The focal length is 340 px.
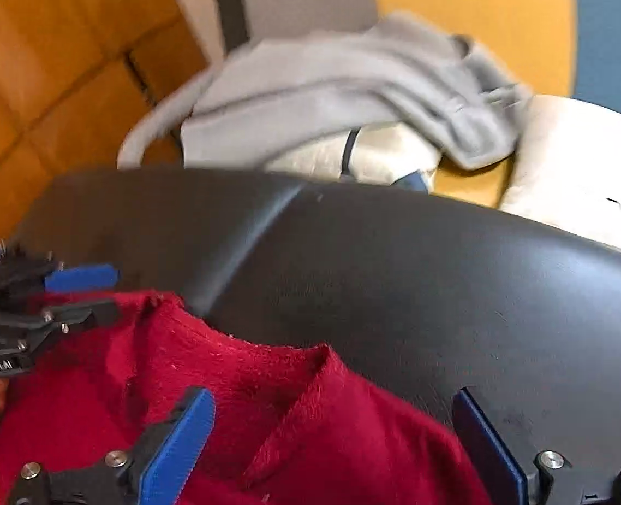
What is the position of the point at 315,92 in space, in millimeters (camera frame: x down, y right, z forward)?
(-254, 5, 491)

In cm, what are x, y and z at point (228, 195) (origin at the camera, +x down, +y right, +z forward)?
(-5.3, -7.6, 30.5)

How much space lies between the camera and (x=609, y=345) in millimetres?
124

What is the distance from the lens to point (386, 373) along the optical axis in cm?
16.1

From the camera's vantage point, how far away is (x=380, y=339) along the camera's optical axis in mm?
173

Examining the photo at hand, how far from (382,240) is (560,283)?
0.386 feet

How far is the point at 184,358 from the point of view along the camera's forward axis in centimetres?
17.5

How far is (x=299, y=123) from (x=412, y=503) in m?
0.497

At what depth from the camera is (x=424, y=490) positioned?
0.103 meters

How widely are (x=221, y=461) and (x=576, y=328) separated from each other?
0.199m

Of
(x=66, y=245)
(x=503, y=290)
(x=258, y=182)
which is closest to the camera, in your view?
(x=503, y=290)

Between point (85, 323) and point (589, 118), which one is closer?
point (85, 323)

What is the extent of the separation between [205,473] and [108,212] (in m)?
0.380

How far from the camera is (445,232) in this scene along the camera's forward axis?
0.671 ft

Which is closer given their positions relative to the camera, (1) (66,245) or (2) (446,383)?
(2) (446,383)

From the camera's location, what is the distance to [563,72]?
42.1 centimetres

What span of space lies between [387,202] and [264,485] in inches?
7.63

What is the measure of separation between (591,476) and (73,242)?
20.99 inches

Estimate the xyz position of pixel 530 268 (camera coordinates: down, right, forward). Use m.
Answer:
(0.006, 0.130, 0.169)

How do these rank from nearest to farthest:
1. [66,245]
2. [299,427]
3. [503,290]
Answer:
[299,427]
[503,290]
[66,245]

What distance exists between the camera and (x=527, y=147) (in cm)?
39.9

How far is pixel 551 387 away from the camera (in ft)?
0.412

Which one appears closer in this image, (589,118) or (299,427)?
(299,427)
